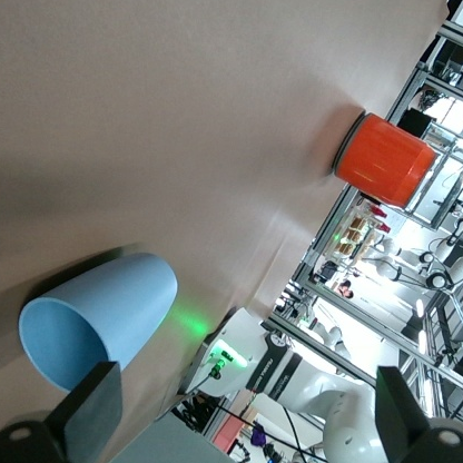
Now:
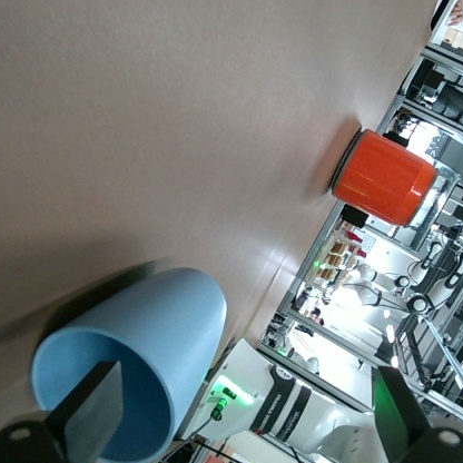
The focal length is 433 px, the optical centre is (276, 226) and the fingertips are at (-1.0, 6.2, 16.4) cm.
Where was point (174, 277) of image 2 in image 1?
[130, 261]
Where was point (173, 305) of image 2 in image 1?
[124, 284]
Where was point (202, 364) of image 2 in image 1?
[142, 332]
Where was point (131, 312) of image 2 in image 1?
[90, 288]
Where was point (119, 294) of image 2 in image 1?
[87, 273]
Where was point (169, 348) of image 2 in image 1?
[114, 319]
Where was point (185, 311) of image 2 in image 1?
[134, 288]
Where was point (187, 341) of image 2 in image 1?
[131, 311]
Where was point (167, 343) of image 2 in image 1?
[113, 315]
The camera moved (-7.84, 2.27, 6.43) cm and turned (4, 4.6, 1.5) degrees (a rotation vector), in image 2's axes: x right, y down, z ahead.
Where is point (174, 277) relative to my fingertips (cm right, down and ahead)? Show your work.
In image 1: (130, 261)
Lens distortion: small
With the camera's turn undone = (130, 261) rotated by (-4, -4.6, -1.5) degrees = (90, 298)
Disparity in x = 90 - 174 = -84 px
Pixels from centre = 90 - 276 = -186 px
Depth = (focal length · move right - pixels from centre · move ahead) / disparity = (433 · (-7.84) - (-186) · 6.43) / (-84) = (-3394.72 - (-1195.98)) / (-84) = -2198.74 / (-84) = 26.2 cm
Right of the camera = (x - centre x) · depth / focal length = (174 - 276) · 26.2 / 433 = -6.2 cm
Down from the camera = (y - centre y) · depth / focal length = (277 - 226) · 26.2 / 433 = 3.1 cm
Offset = (right, down, depth) - fingertips = (-6.2, 3.1, 26.2) - (-1.0, 6.2, 16.4) = (-5.2, -3.1, 9.8) cm
Would the fingertips close on that exact spot? no
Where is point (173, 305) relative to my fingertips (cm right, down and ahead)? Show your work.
In image 1: (124, 284)
Lens distortion: small
With the camera's turn undone = (124, 284) rotated by (-4, -4.6, -1.5) degrees = (84, 322)
Disparity in x = 84 - 173 = -89 px
Pixels from centre = 84 - 276 = -192 px
Depth = (focal length · move right - pixels from centre · move ahead) / disparity = (433 · (-7.84) - (-192) · 6.43) / (-89) = (-3394.72 - (-1234.56)) / (-89) = -2160.16 / (-89) = 24.3 cm
Right of the camera = (x - centre x) · depth / focal length = (173 - 276) · 24.3 / 433 = -5.8 cm
Down from the camera = (y - centre y) · depth / focal length = (305 - 226) · 24.3 / 433 = 4.4 cm
Offset = (right, down, depth) - fingertips = (-5.8, 4.4, 24.3) - (-1.0, 6.2, 16.4) = (-4.8, -1.8, 7.9) cm
Would the fingertips close on that exact spot? no
